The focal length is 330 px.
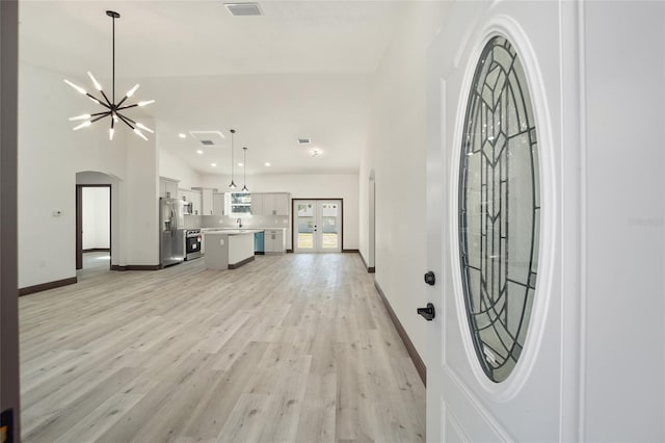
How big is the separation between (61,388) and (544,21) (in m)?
3.33

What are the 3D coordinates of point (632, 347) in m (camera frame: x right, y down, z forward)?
(0.48, 0.20, 0.52)

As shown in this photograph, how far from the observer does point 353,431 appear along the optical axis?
1.88m

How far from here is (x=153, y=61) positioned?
491cm

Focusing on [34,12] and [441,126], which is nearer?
[441,126]

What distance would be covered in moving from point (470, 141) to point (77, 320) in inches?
187

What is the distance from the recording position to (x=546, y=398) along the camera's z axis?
2.19 ft

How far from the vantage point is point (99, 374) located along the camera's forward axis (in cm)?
255

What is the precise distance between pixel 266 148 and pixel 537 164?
9.20 m

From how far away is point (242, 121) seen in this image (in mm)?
7582

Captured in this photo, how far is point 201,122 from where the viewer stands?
301 inches

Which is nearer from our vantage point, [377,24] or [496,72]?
[496,72]

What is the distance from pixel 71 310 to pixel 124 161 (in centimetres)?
425

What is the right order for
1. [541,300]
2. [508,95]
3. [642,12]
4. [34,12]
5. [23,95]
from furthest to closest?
[23,95] > [34,12] > [508,95] > [541,300] > [642,12]

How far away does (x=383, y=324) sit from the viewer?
3762 mm

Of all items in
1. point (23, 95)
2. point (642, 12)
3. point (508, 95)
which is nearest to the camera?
point (642, 12)

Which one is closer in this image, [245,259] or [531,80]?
[531,80]

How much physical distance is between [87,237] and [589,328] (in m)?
14.3

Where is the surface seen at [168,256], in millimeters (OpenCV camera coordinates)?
(-4096, 871, 8156)

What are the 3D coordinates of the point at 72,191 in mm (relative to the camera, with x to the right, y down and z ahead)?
(-4888, -556, 6121)

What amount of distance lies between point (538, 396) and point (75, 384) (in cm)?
302

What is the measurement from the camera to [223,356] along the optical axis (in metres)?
2.89

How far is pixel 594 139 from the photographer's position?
563 mm
